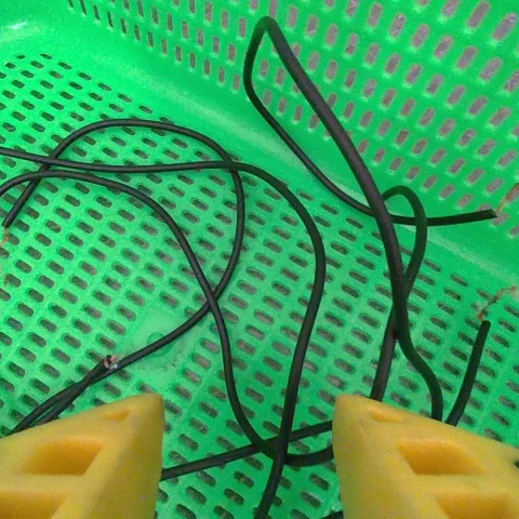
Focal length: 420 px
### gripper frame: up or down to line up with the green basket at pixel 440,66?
Up.

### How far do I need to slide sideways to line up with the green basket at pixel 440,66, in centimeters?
Right: 5.6 centimeters.

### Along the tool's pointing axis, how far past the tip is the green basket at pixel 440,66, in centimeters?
6.7 centimeters.

